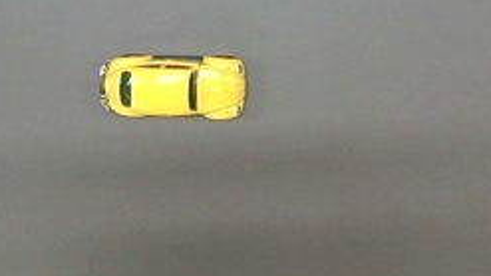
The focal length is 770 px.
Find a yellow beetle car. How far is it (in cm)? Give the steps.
Pixel: (142, 84)
Opposite edges: (99, 85), (245, 88)
Apparent size = √((245 − 99)² + (88 − 85)²) = 146 px
Physical size ≈ 10.9 cm
Depth = focal length × physical size ÷ apparent size = 770 × 10.9 ÷ 146 = 57.5 cm
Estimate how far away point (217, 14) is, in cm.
59.9
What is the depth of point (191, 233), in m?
0.613
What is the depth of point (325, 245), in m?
0.617
